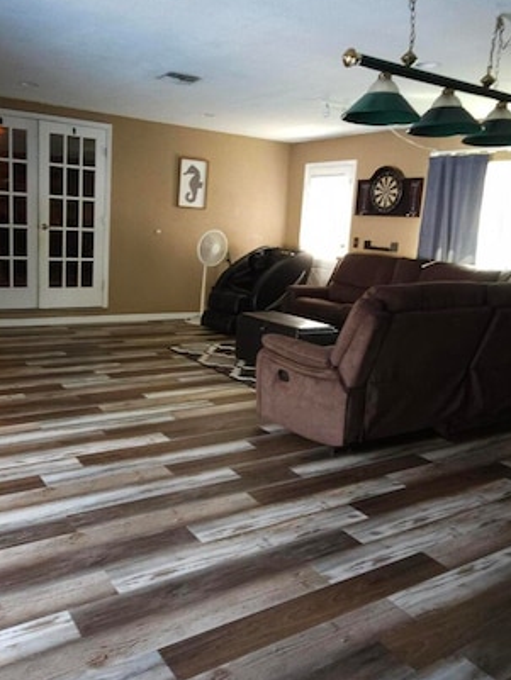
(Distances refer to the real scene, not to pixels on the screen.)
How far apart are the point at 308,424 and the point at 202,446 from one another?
0.65 metres

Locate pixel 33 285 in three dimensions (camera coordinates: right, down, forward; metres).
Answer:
(-2.58, -0.63, 6.31)

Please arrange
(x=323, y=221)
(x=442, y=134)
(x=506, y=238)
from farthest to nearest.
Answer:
(x=323, y=221), (x=506, y=238), (x=442, y=134)

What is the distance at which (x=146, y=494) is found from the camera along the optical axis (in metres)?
2.69

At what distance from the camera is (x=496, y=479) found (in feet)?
10.7

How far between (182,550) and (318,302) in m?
4.28

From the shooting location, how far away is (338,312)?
19.5ft

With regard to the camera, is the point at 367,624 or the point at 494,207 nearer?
the point at 367,624

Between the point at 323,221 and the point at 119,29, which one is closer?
the point at 119,29

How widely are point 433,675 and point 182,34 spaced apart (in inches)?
145

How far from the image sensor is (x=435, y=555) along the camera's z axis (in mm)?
2425

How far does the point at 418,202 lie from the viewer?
636cm

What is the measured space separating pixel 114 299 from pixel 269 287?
1.90 metres

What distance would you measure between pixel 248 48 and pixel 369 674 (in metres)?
3.74

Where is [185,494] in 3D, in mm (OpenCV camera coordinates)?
(-351, 741, 2726)

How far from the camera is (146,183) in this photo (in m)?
6.80

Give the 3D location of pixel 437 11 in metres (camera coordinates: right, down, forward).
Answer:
(0.98, -1.82, 3.17)

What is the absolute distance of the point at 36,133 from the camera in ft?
19.7

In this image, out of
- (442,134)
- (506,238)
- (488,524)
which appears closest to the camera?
(488,524)

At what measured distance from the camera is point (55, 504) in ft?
8.27

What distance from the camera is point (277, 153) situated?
7.84 m

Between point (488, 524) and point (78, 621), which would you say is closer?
point (78, 621)

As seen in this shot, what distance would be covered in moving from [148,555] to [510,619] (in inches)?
52.0
